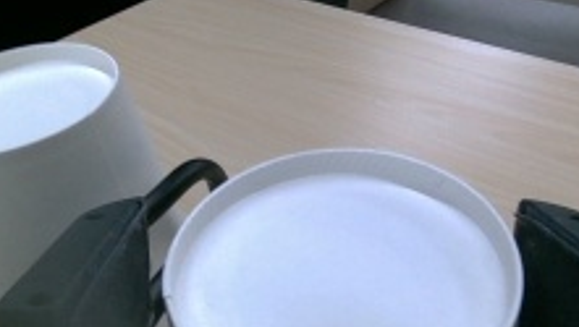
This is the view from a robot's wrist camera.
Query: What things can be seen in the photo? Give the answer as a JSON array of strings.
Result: ["white cup-like object between the jaws", "white cup-like object at the left", "dark gripper jaws", "black curved cable or tube", "light wood-grain surface"]
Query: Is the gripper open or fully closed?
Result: The gripper is open, with its dark jaws apart.
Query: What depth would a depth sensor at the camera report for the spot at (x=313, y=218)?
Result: About 0.098 m.
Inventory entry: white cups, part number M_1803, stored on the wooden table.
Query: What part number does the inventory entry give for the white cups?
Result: The part number is M_1803.
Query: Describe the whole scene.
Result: Two white, cup-like objects with round rims are seen close up near a light wood-grain surface. One is between the dark jaws of a gripper, and the other is at the left edge of the photo. The upper corners of the background are dark.
